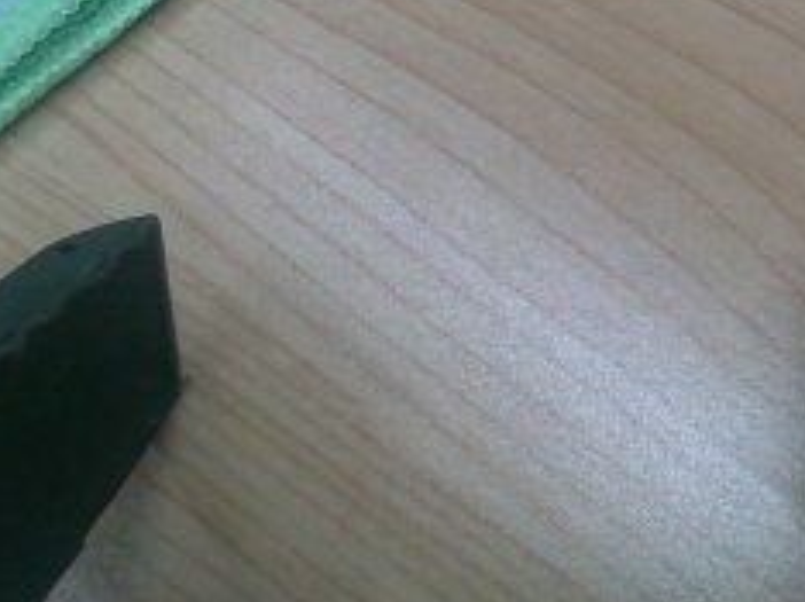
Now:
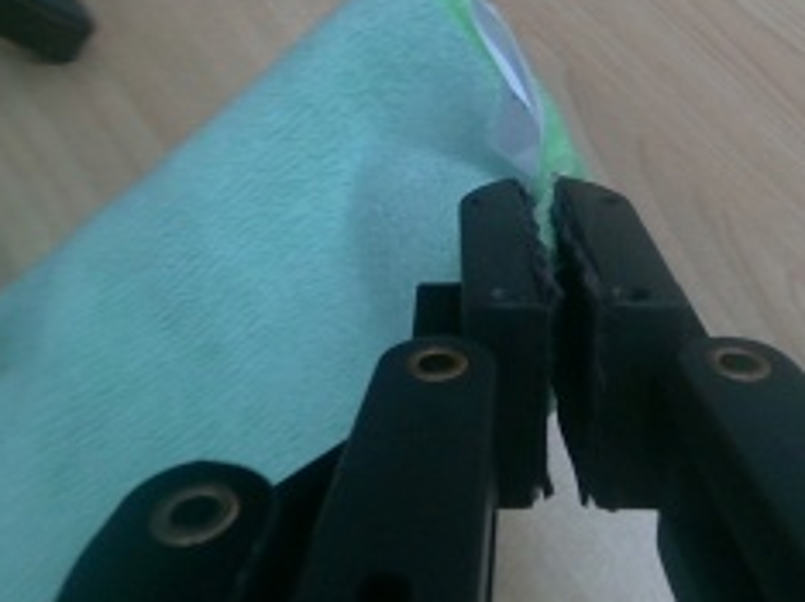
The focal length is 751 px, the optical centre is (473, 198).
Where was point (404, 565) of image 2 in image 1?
on the gripper
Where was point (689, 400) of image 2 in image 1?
on the gripper
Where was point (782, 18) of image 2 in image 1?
out of view
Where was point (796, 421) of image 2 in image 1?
on the gripper
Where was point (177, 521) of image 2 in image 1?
on the gripper
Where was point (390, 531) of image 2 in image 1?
on the gripper
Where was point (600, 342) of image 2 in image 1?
on the gripper
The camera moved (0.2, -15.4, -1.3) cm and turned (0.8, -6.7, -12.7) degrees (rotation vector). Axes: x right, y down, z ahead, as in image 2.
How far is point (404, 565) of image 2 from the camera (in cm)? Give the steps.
In image 1: it moves with the camera, so can't triangulate
Depth ≈ 4.9 cm
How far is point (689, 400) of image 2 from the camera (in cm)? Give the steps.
In image 1: it moves with the camera, so can't triangulate
Depth ≈ 6.9 cm
